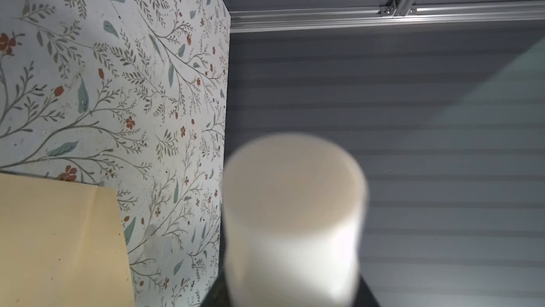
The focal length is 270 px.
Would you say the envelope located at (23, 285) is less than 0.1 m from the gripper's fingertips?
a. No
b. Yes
a
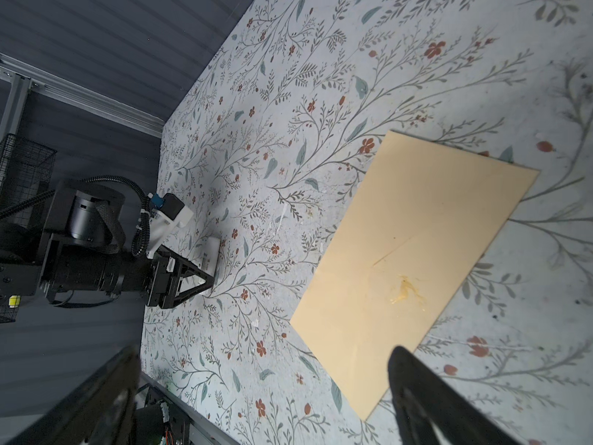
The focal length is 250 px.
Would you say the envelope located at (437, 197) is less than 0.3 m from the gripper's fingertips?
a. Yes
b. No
a
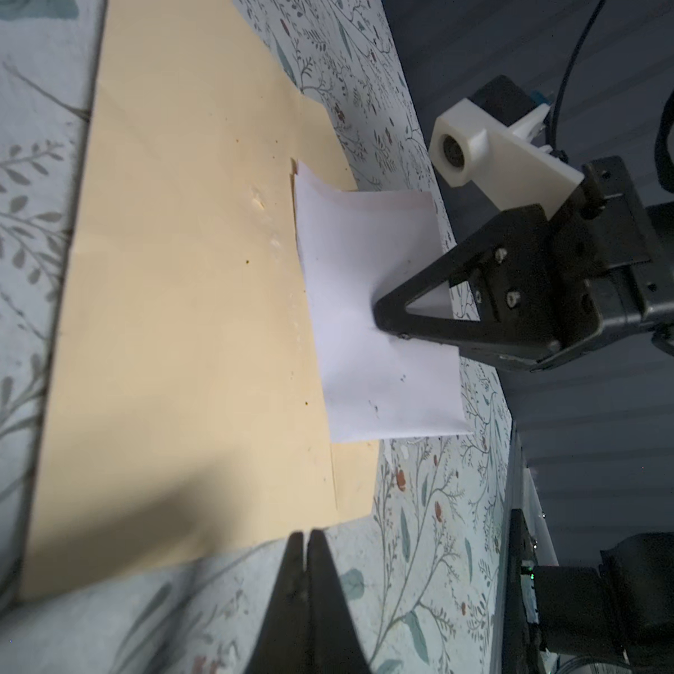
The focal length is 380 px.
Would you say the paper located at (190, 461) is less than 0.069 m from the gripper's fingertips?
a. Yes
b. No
a
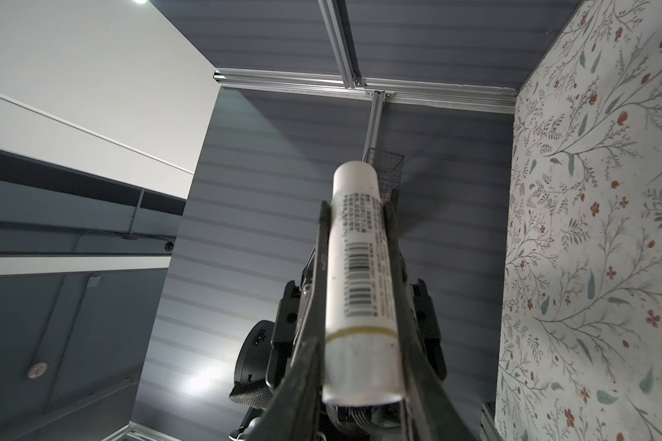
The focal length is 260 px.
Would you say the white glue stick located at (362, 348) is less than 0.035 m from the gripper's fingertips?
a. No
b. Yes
b
